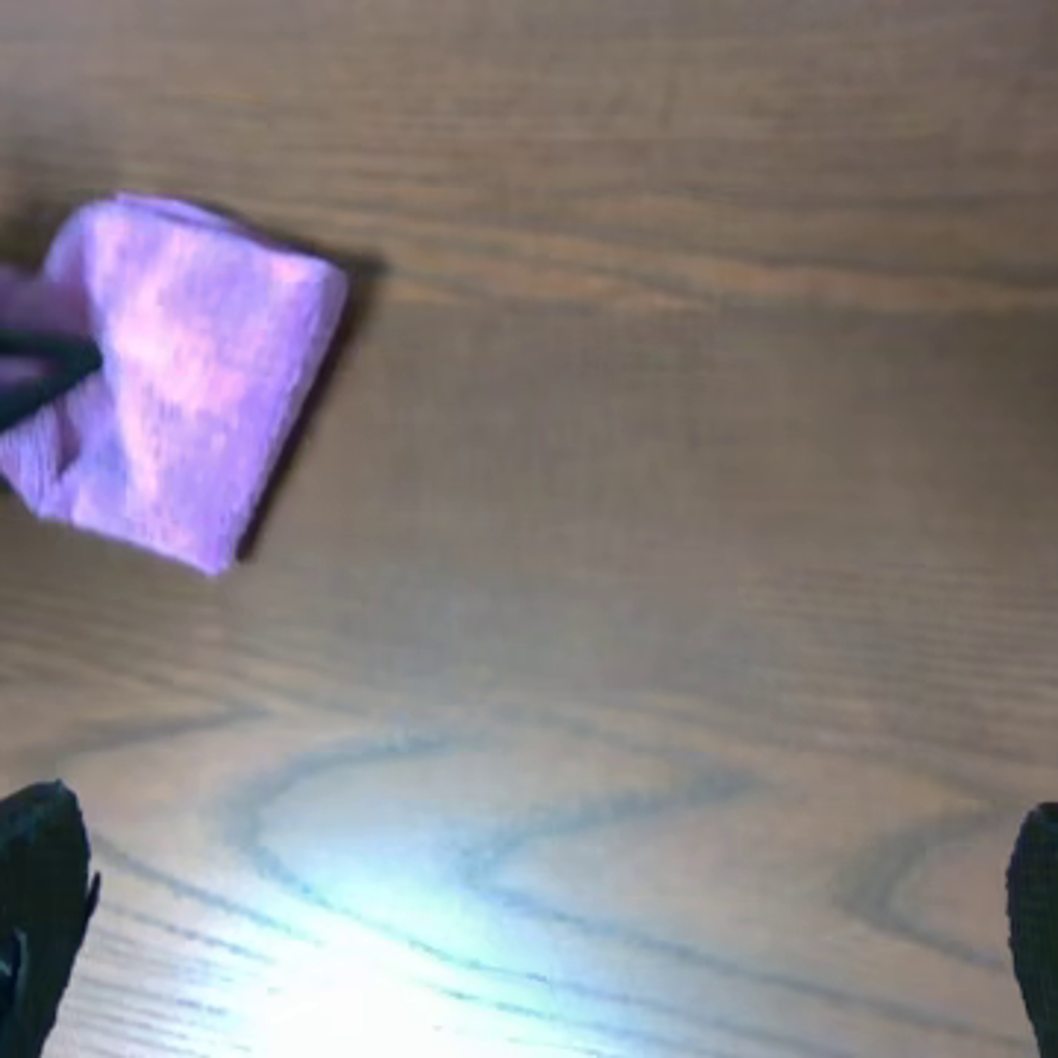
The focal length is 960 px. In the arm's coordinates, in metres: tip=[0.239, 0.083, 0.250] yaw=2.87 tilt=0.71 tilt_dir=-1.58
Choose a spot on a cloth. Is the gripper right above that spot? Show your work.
Cloth: pixel (207, 307)
Going straight down, the gripper lands at: (699, 802)
Error right in the image ≈ -0.194 m
Error up in the image ≈ 0.196 m
Image right, in the arm's axes = (cos(yaw), sin(yaw)) = (cos(2.87), sin(2.87)) = (-0.963, 0.268)
Image up, in the arm's axes = (-sin(yaw), cos(yaw)) = (-0.268, -0.963)
Move = error right · image right + error up · image up = -0.194 · (-0.963, 0.268) + 0.196 · (-0.268, -0.963) = (0.134, -0.241) m
Goal = tip + move = (0.239, 0.083) + (0.134, -0.241) = (0.373, -0.158) m
Length of the move = √(0.134² + (-0.241)²) = 0.276 m
Lined up (within 0.02 m)? 0.276 ≥ 0.02, so no
